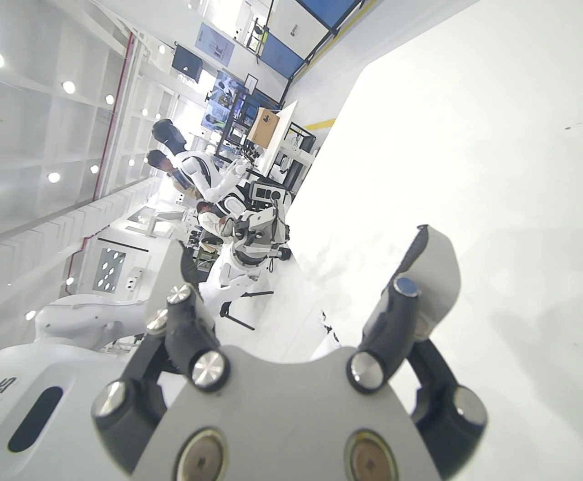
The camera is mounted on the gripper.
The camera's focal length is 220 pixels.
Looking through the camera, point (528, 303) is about 0.18 m away.
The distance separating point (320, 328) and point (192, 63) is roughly 5.78 m.
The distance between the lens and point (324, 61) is 3.11 m.
